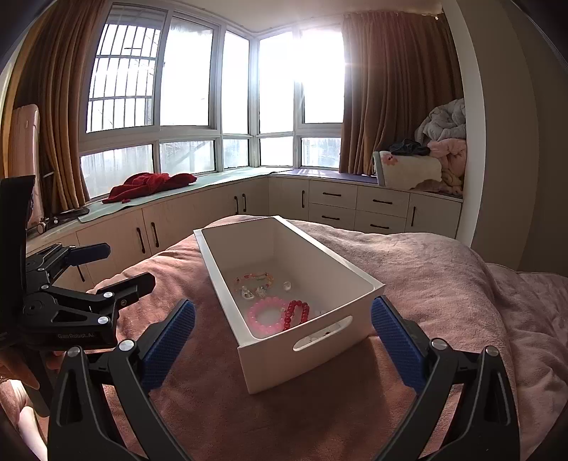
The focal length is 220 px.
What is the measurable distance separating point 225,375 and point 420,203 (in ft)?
4.513

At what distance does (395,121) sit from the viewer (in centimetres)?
144.6

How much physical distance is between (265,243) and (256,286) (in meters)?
0.111

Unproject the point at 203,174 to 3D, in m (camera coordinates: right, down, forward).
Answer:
(-0.744, -0.575, 1.875)

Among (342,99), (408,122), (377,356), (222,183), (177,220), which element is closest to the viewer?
(377,356)

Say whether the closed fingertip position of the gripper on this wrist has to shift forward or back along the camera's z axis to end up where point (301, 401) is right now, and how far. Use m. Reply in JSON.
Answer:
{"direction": "forward", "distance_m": 0.063}

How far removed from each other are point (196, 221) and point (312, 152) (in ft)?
4.712

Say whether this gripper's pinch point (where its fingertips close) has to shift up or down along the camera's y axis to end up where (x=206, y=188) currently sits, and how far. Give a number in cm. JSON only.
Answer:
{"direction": "up", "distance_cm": 31.4}

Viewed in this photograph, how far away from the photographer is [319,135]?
1945 mm

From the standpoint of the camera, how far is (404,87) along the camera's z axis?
4.227ft

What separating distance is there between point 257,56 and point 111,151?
193.2cm

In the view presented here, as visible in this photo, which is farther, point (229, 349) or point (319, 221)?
point (319, 221)

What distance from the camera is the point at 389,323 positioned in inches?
3.54

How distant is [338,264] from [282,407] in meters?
0.204

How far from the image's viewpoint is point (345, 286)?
0.949ft

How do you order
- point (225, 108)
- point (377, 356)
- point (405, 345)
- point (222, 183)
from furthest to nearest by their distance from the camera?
point (225, 108) → point (222, 183) → point (377, 356) → point (405, 345)

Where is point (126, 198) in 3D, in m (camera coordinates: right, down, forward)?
(-0.890, -0.215, 0.982)

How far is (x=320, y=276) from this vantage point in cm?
33.9

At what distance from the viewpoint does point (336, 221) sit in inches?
59.85

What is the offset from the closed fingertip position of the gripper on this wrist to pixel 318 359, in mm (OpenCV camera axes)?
(41, 113, 104)

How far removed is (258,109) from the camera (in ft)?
7.161

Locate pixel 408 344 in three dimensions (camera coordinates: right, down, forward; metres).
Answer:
(0.051, 0.045, 0.071)

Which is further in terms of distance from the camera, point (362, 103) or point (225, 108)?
point (225, 108)

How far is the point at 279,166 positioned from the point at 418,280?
217.9 centimetres

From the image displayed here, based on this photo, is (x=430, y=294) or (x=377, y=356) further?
(x=430, y=294)

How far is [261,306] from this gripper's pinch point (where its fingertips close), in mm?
234

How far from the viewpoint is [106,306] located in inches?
3.98
